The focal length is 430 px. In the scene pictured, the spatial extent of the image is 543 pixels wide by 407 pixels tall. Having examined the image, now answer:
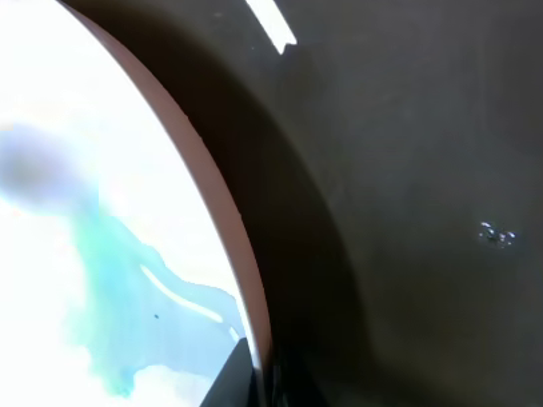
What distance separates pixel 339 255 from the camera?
9.0cm

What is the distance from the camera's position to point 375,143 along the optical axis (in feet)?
0.264

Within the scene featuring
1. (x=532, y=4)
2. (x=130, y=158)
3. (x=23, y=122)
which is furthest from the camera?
(x=23, y=122)

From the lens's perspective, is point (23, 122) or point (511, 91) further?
point (23, 122)

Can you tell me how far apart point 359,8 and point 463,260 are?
49 millimetres

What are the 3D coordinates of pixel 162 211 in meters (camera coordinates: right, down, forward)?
(-0.027, 0.002, 0.108)

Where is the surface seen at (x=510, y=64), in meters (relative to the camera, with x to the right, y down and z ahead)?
(0.037, -0.022, 0.067)

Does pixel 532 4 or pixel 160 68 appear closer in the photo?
pixel 532 4

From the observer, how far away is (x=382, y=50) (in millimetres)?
76

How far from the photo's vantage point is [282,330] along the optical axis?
103 millimetres

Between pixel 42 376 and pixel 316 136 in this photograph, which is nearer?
pixel 316 136

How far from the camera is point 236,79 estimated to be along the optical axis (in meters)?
0.092

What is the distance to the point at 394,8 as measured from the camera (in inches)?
2.87

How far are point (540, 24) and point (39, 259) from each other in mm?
152

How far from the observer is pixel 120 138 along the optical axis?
10.8 centimetres

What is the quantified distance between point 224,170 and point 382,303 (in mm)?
45

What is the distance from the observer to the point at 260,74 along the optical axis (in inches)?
3.48

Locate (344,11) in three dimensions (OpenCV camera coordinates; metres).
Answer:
(0.013, -0.034, 0.077)

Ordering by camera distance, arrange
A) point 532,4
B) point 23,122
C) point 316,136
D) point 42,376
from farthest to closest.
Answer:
1. point 42,376
2. point 23,122
3. point 316,136
4. point 532,4

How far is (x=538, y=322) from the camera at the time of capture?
75 mm

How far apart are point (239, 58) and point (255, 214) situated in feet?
0.111

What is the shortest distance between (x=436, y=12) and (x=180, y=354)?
102mm

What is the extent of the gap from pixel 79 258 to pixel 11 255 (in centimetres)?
3.8
